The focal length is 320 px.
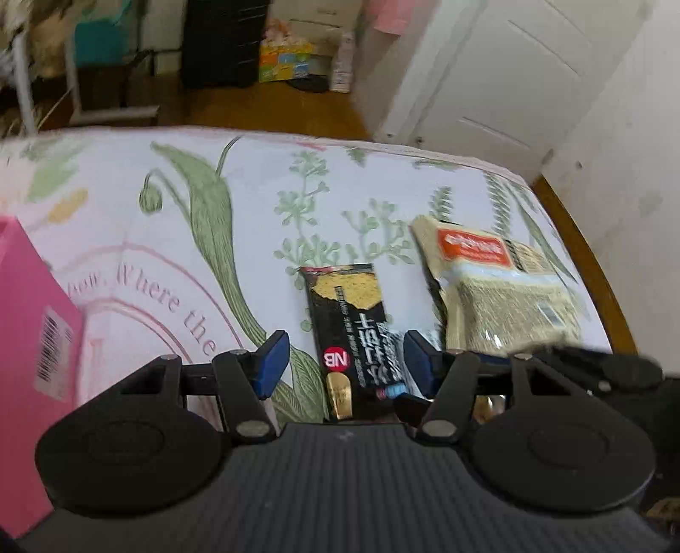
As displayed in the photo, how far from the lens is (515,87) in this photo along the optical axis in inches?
40.81

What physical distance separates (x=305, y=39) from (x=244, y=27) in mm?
391

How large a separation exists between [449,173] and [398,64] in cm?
88.8

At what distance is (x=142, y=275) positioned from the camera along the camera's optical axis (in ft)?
0.664

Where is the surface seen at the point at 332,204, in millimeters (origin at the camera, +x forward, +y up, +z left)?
(301, 57, 12)

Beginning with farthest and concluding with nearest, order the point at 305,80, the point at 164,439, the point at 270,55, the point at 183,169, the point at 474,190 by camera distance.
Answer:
the point at 305,80
the point at 270,55
the point at 474,190
the point at 183,169
the point at 164,439

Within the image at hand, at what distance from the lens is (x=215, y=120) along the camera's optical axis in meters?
1.040

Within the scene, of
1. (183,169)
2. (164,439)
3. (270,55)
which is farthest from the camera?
(270,55)

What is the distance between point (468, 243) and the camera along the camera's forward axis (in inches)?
10.51

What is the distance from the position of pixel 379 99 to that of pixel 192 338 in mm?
1251

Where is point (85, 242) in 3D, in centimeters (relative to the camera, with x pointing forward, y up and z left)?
(19.9, 1.8, 21.6)

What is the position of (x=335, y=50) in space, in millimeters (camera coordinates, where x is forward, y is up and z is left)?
(1352, 1079, 49)

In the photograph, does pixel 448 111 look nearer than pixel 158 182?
No

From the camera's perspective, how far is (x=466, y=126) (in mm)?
1199

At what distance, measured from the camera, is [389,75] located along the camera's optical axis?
3.597 feet

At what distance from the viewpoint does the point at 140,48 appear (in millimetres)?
918

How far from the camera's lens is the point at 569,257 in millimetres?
393

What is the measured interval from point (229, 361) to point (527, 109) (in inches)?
60.05

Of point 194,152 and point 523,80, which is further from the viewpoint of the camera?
point 523,80

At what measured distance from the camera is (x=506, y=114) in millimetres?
1151

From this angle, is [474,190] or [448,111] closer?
[474,190]

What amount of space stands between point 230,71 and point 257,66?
127 millimetres

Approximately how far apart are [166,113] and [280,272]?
3.770 feet
